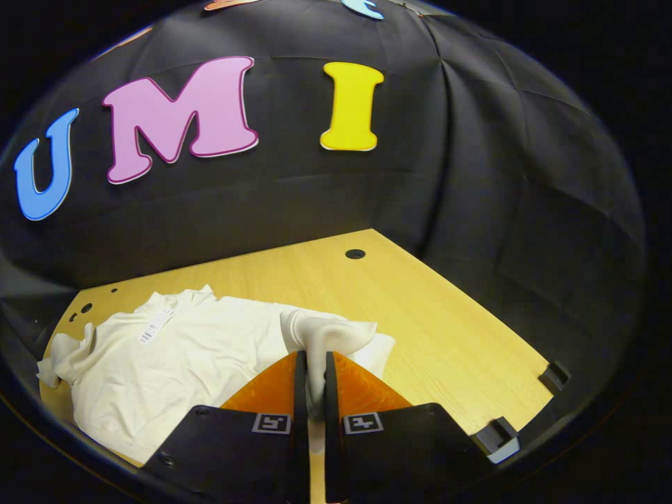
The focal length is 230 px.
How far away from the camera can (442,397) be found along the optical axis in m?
0.215

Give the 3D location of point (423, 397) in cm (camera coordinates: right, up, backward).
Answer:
(12.4, -21.5, -22.2)

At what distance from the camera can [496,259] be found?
0.634 m

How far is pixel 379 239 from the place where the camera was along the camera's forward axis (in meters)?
0.679

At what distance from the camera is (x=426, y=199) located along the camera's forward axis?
728 mm

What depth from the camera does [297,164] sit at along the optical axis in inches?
19.96

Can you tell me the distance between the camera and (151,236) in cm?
43.5

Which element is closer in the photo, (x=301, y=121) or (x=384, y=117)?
(x=301, y=121)

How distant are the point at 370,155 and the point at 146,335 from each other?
747 mm

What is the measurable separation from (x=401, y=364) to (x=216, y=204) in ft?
1.765

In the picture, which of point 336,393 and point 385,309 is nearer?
point 336,393

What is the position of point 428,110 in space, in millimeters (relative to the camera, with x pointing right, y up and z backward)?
(317, 516, -544)

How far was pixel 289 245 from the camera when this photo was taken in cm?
65.9

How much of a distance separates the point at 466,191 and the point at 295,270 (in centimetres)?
62.6

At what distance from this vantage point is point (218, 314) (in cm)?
37.8

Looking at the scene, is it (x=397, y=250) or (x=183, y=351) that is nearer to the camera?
(x=183, y=351)

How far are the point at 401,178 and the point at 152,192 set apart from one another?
70.6 centimetres

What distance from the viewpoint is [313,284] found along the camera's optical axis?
479 millimetres

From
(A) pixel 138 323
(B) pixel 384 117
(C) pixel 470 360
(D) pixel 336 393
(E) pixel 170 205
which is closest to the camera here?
(D) pixel 336 393

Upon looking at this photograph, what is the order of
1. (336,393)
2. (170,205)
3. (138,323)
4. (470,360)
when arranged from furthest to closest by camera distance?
(170,205), (138,323), (470,360), (336,393)

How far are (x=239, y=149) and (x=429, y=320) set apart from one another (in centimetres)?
55.1

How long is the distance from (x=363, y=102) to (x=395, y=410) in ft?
2.140

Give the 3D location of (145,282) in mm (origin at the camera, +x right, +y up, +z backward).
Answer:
(-547, -98, -472)
